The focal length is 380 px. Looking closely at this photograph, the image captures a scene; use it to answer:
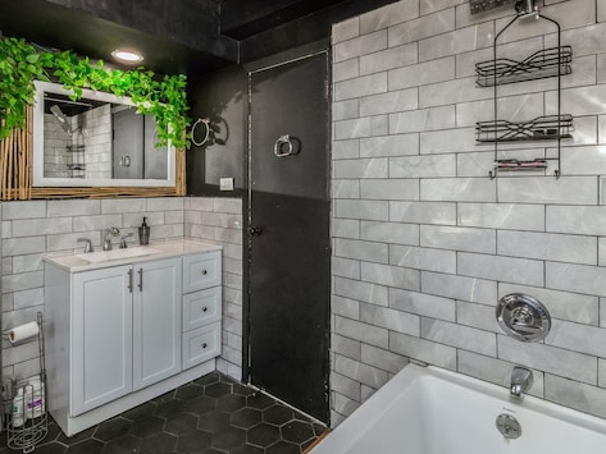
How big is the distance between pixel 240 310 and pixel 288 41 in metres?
1.92

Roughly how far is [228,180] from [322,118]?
0.97m

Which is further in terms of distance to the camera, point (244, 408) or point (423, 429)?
point (244, 408)

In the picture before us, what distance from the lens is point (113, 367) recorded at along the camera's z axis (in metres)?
2.40

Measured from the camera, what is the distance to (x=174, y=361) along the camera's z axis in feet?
9.01

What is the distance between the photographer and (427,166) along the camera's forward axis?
1861 millimetres

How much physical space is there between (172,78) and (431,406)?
2.88 m

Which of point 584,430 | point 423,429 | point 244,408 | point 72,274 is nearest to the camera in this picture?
point 584,430

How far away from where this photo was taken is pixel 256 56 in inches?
104

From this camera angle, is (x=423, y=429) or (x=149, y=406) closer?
(x=423, y=429)

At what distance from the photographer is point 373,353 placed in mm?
2118

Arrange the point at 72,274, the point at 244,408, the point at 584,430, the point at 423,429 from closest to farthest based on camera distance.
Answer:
1. the point at 584,430
2. the point at 423,429
3. the point at 72,274
4. the point at 244,408

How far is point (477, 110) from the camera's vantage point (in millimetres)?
1688

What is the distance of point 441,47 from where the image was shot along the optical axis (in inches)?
70.0

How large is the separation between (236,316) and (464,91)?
216cm

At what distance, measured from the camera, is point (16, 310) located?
7.83 feet

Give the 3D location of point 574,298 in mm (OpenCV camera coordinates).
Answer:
(1056, 276, 1516)

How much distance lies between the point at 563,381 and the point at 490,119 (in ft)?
3.65

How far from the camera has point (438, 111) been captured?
5.92 ft

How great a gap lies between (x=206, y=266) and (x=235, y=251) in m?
0.24

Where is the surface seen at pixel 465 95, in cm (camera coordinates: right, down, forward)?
(74, -60, 172)

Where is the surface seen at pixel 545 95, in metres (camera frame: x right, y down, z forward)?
(0.96, -0.53, 1.52)

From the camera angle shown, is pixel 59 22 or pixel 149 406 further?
pixel 149 406
